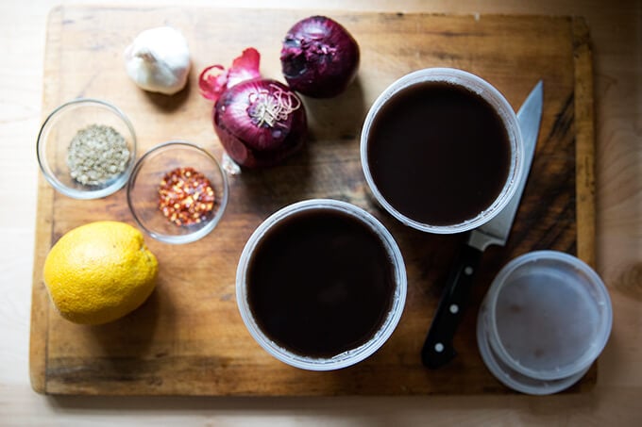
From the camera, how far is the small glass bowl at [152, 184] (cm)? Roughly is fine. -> roughly 76 cm
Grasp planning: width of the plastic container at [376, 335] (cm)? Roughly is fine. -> roughly 13 cm
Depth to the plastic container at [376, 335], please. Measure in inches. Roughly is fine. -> roughly 27 in
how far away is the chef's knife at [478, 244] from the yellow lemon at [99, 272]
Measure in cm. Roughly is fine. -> roughly 31 cm
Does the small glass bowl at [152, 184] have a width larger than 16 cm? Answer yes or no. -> no
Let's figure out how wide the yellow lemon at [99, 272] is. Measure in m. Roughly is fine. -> roughly 0.08 m
